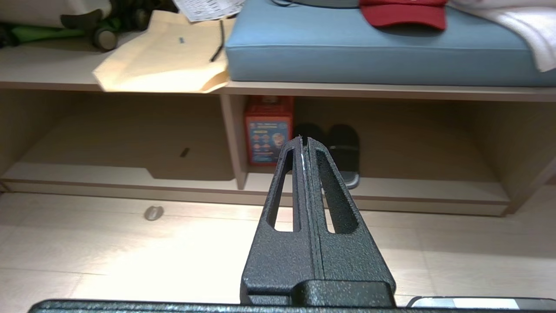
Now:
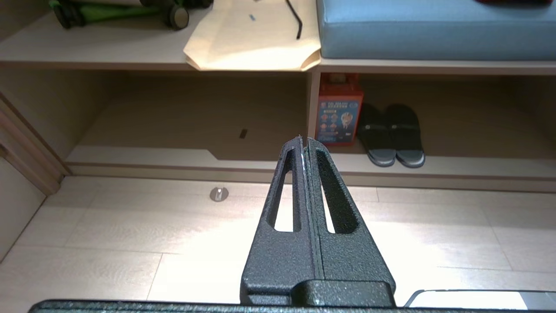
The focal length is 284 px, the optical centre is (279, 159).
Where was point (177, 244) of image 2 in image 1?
[100, 264]
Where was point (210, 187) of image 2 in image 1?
[146, 205]
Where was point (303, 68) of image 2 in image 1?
[205, 90]
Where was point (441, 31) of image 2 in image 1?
[338, 55]
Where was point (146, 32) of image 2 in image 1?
[73, 53]
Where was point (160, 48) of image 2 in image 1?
[80, 69]
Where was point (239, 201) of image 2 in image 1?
[172, 221]
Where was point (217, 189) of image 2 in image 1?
[152, 208]
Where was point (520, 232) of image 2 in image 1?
[450, 256]
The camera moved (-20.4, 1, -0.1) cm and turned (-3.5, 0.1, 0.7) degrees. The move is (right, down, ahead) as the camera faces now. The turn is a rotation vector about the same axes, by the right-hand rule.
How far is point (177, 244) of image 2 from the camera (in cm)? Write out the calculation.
Same point in image 1: (100, 264)
Lens distortion: small
With the camera's turn undone = (100, 264) rotated by (3.5, -0.1, -0.7) degrees = (104, 247)
Shift in x = 104 - 177 = -73 px
Pixels from centre = 104 - 279 = -175 px
Depth = (focal length * move right - pixels from centre * move ahead) / shift = (284 * (-20.4) - (-175) * (-0.1)) / (-73) = (-5793.6 - 17.5) / (-73) = -5811.1 / (-73) = 79.6 cm
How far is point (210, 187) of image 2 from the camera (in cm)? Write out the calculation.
Same point in image 1: (146, 205)
Lens distortion: small
With the camera's turn undone = (146, 205) rotated by (3.5, -0.1, -0.7) degrees = (147, 189)
Shift in x = 147 - 210 = -63 px
Pixels from centre = 147 - 279 = -132 px
Depth = (focal length * move right - pixels from centre * move ahead) / shift = (284 * (-20.4) - (-132) * (-0.1)) / (-63) = (-5793.6 - 13.2) / (-63) = -5806.8 / (-63) = 92.2 cm
